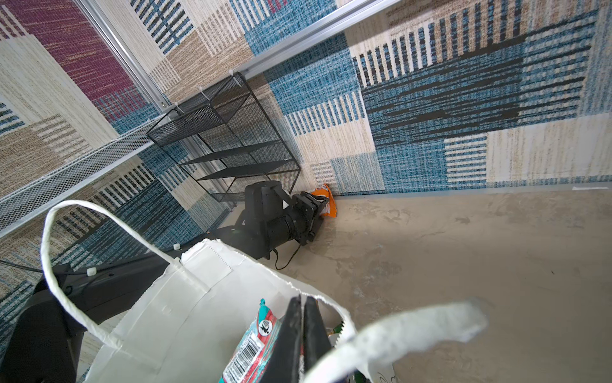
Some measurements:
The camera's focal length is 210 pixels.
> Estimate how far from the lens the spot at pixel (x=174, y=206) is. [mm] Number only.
761
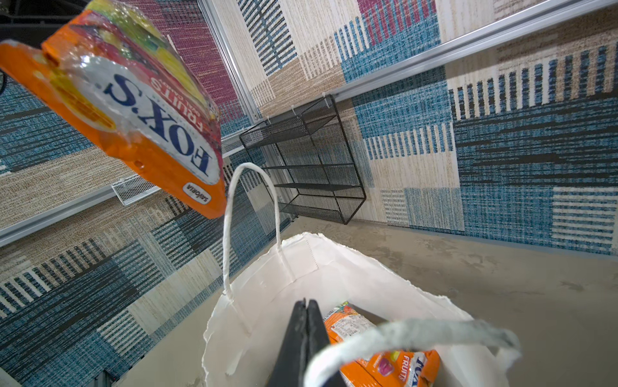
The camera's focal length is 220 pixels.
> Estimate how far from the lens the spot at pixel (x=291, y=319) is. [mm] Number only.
80
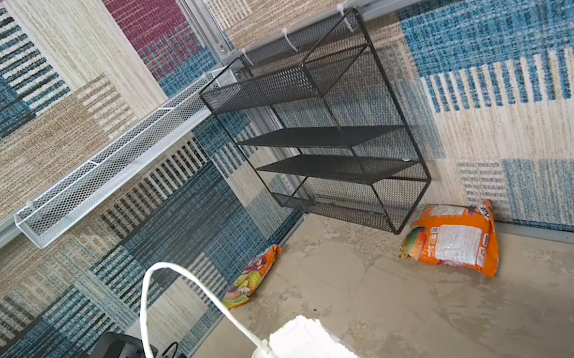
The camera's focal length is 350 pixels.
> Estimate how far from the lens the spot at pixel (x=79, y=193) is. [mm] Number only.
632
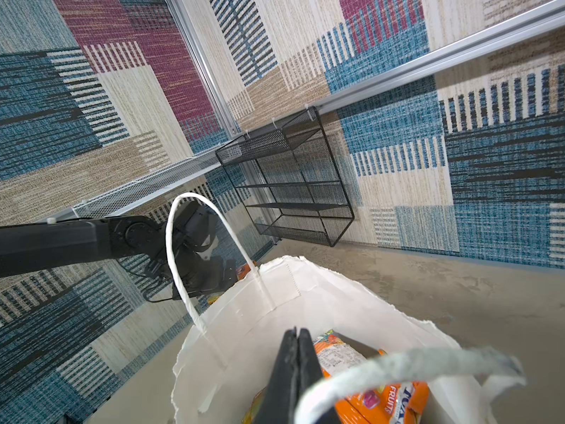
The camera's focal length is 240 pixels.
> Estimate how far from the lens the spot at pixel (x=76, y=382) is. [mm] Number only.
624
